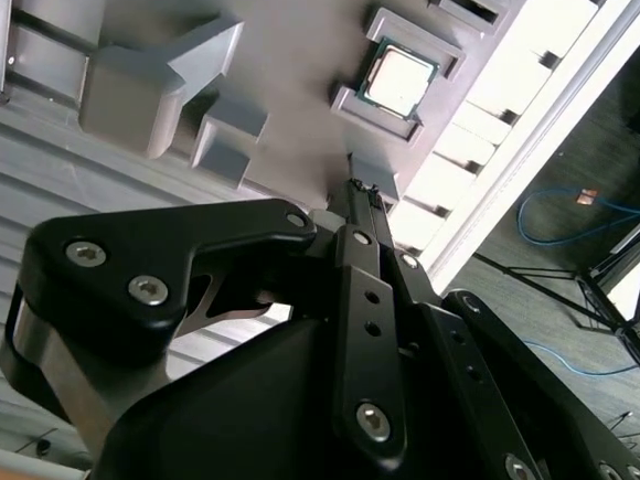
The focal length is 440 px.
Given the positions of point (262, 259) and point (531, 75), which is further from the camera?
point (531, 75)

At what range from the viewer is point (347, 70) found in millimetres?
265

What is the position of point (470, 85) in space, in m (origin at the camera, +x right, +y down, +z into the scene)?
(0.093, -0.096, 0.268)

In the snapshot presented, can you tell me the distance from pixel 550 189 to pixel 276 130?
1.179 metres

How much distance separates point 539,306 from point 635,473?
153.5 centimetres

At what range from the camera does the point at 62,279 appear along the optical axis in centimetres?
6.9

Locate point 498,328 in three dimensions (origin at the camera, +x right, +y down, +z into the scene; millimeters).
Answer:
(46, 23, 112)

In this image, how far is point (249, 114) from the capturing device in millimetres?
274

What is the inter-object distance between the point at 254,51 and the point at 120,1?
8.0 centimetres

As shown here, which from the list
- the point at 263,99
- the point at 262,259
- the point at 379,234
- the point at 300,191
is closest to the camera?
the point at 262,259

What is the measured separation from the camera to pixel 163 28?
25.7cm

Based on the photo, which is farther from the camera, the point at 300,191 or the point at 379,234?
the point at 300,191

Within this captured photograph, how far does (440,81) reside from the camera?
0.872ft

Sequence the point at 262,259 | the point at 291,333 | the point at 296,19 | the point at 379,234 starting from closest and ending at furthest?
the point at 291,333, the point at 262,259, the point at 379,234, the point at 296,19

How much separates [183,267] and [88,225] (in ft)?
0.062

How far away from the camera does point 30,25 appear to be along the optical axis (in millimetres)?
267

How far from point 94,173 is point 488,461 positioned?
32.6 centimetres

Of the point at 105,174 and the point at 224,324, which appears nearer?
the point at 105,174

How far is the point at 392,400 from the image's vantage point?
70 millimetres

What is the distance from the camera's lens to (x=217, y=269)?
0.097 meters

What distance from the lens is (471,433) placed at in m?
0.071

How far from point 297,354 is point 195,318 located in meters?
0.032

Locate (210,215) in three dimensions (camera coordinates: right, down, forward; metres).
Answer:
(-0.025, -0.006, 0.100)
